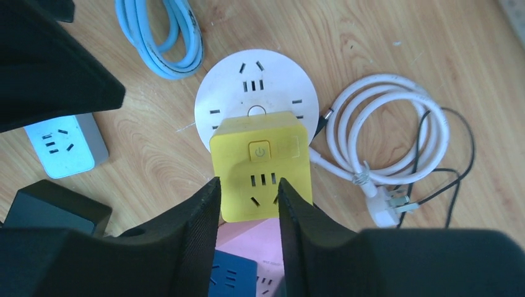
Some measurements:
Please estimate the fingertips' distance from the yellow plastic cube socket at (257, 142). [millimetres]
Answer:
About 24 millimetres straight-line.
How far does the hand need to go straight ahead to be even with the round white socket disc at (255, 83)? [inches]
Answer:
3.6 inches forward.
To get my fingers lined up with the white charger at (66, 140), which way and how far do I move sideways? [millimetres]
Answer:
153 millimetres left.
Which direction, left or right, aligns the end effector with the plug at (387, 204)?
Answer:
Right.
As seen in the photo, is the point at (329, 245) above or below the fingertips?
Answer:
The point at (329, 245) appears below the fingertips in the photo.
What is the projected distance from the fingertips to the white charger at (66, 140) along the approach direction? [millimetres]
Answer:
Roughly 62 millimetres ahead of the tips.
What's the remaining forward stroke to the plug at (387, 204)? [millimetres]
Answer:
Something like 32 millimetres.
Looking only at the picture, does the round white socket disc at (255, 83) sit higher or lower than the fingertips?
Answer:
In the picture, the round white socket disc at (255, 83) appears higher than the fingertips.
